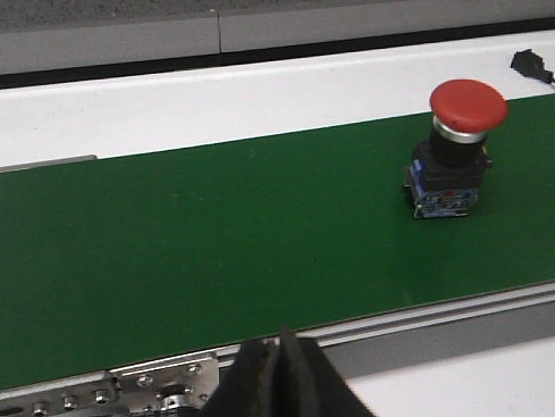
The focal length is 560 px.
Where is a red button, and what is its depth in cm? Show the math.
Position in the image: (470, 107)
Edges: (431, 106), (506, 106)
Size in the image = 506 - 431 = 75 px
Physical size ≈ 3.6 cm
Depth = focal length * physical size / size in the image = 560 * 3.6 / 75 = 26.9 cm
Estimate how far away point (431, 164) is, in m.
0.303
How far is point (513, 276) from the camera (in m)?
0.307
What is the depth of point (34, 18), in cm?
47.2
